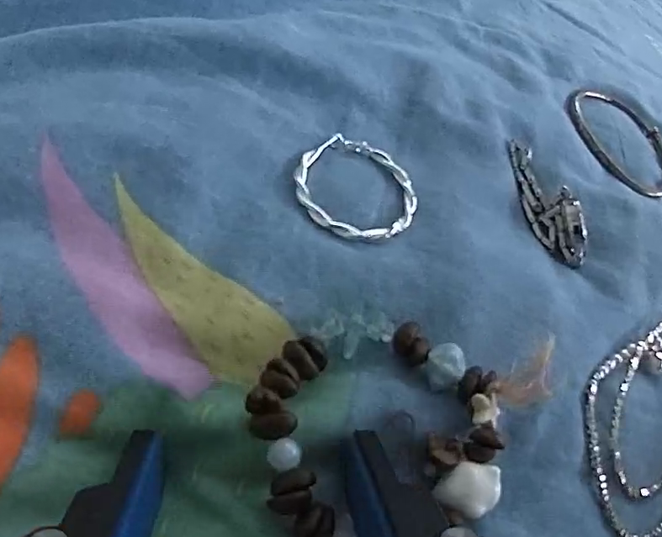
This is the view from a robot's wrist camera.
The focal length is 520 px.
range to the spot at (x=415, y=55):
20.6 centimeters
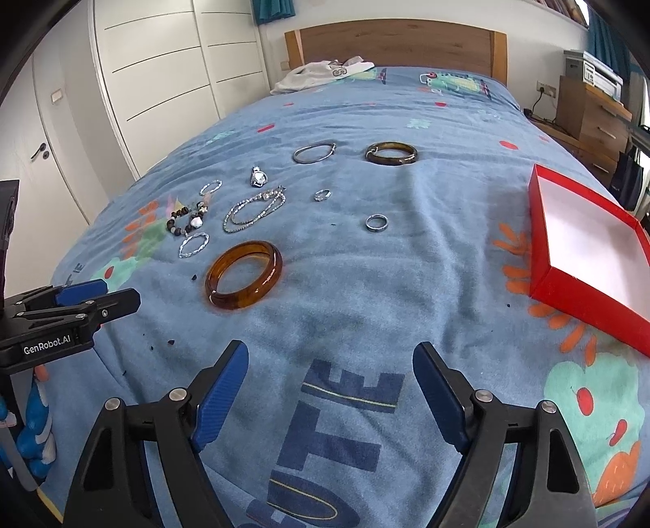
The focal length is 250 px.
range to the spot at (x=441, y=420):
7.5 centimeters
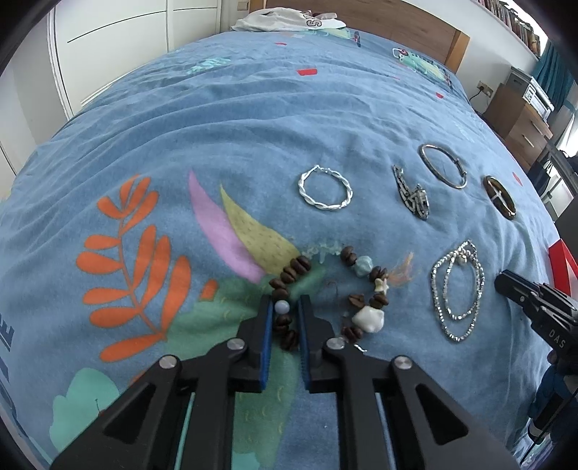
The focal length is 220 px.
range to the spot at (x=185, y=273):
11.3 centimeters
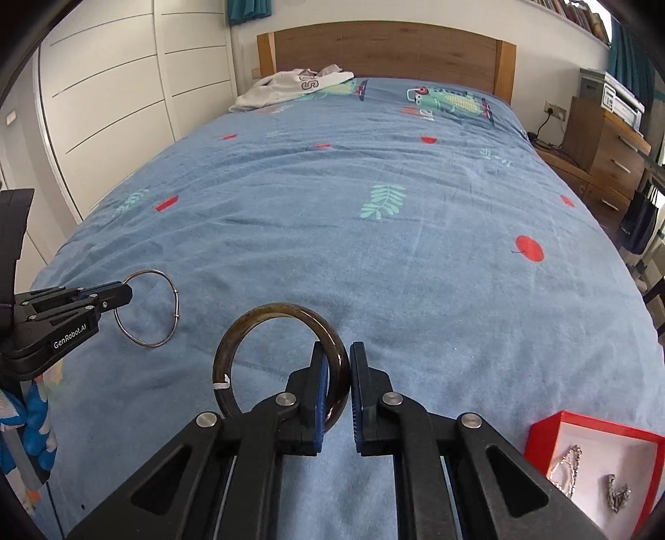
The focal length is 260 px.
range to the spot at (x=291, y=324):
19.7 centimeters
